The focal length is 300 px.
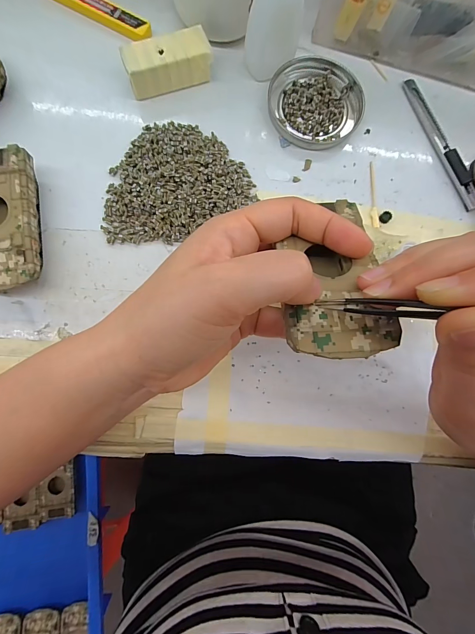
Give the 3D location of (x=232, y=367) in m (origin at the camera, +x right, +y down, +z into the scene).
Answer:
(-0.004, 0.037, 0.224)

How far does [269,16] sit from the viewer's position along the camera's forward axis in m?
0.219

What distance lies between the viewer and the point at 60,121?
9.55 inches

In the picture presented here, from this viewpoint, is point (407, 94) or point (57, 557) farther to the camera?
point (57, 557)

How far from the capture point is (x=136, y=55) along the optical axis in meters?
0.226

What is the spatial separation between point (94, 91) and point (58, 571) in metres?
0.598

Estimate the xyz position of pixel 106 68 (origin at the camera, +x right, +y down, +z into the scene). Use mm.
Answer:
(-107, -203, 248)

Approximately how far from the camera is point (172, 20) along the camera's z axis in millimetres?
258

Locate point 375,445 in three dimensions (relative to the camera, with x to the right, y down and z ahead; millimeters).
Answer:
(102, 95, 223)

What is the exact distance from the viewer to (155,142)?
0.237 metres

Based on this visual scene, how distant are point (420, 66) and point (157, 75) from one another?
232 millimetres

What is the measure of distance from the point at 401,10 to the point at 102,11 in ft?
0.779

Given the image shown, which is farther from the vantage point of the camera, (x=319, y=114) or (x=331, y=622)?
(x=319, y=114)

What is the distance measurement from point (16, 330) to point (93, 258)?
0.245 feet

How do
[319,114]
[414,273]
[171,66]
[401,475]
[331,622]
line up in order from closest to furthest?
[414,273] < [331,622] < [171,66] < [319,114] < [401,475]

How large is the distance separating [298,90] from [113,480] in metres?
0.641

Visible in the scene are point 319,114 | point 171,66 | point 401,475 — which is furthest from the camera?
point 401,475

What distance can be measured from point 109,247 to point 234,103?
0.524 ft

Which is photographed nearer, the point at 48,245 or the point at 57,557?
the point at 48,245

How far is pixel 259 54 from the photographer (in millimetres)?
239

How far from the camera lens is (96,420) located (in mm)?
152

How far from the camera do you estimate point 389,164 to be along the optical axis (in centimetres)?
25.8

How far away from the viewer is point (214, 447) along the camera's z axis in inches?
8.65
